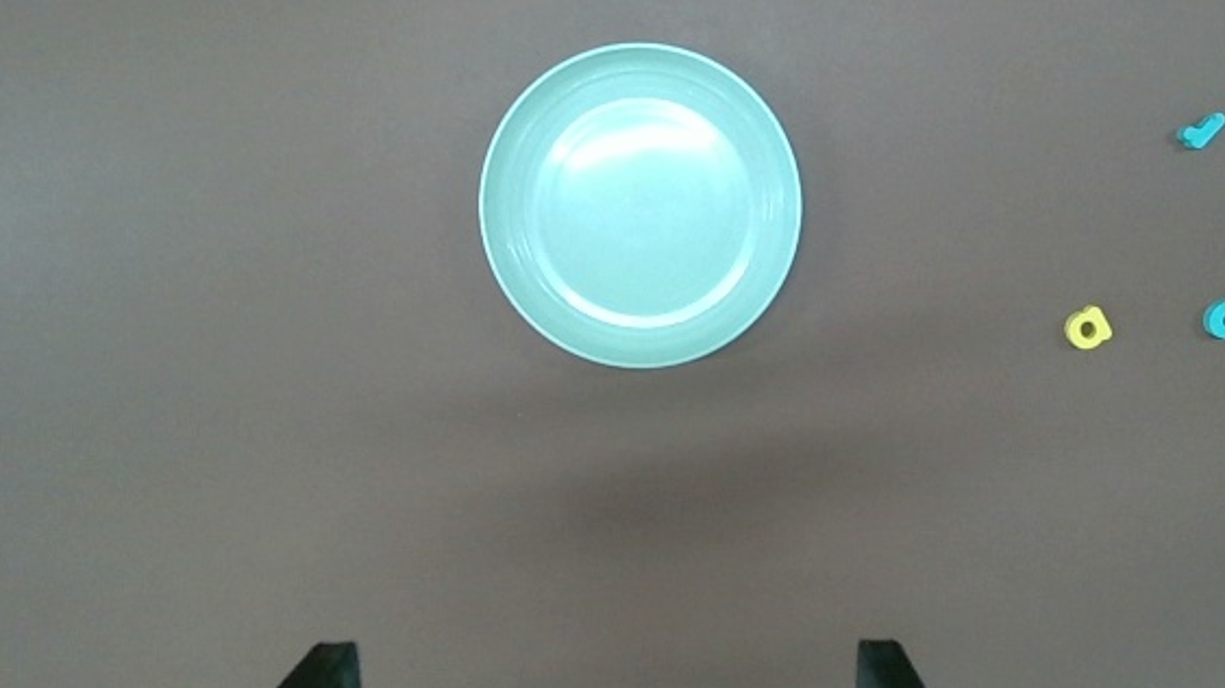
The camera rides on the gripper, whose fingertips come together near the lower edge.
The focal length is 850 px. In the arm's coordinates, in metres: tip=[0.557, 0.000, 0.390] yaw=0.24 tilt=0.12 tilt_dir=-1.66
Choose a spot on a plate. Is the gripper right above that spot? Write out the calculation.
Plate: at (640, 194)
Going straight down, the gripper lands at: (670, 316)
Error right in the image ≈ -0.017 m
Error up in the image ≈ 0.077 m
Image right, in the arm's axes = (cos(yaw), sin(yaw)) = (cos(0.24), sin(0.24)) = (0.971, 0.238)
Image up, in the arm's axes = (-sin(yaw), cos(yaw)) = (-0.238, 0.971)
Move = error right × image right + error up × image up = -0.017 × (0.971, 0.238) + 0.077 × (-0.238, 0.971) = (-0.035, 0.071) m
New position = tip + move = (0.557, 0.000) + (-0.035, 0.071) = (0.522, 0.071) m
Length of the move = √((-0.035)² + 0.071²) = 0.079 m
Lined up (within 0.02 m)? 0.079 ≥ 0.02, so no
